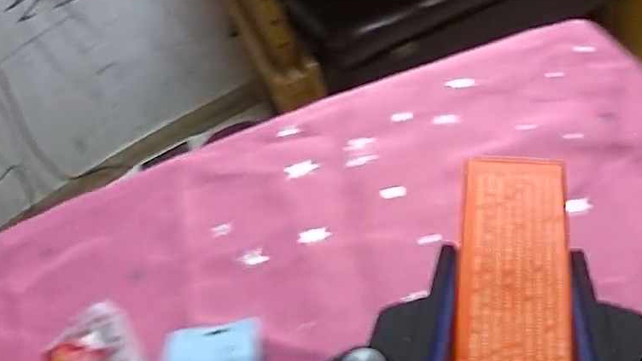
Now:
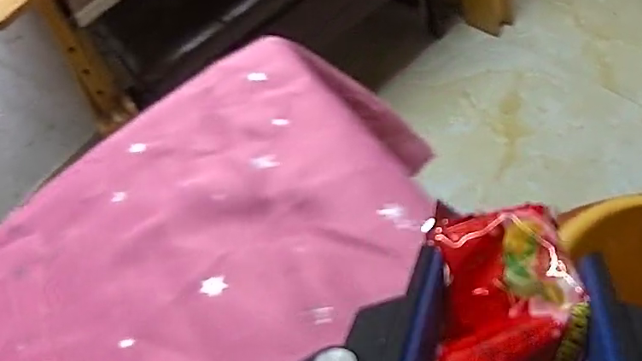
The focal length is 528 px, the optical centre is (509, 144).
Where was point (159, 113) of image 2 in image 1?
[476, 57]
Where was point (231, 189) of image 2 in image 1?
[578, 130]
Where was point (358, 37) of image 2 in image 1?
hidden
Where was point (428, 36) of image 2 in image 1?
hidden
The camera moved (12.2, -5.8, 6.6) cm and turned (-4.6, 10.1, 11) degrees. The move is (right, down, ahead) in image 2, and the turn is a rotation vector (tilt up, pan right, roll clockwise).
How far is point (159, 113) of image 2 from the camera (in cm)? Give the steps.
Match in image 1: (476, 57)
Lens distortion: too large to triangulate
Depth ≈ 27.8 cm
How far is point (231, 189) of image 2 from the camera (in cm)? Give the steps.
Match in image 1: (578, 130)
Lens distortion: too large to triangulate
Depth ≈ 23.9 cm
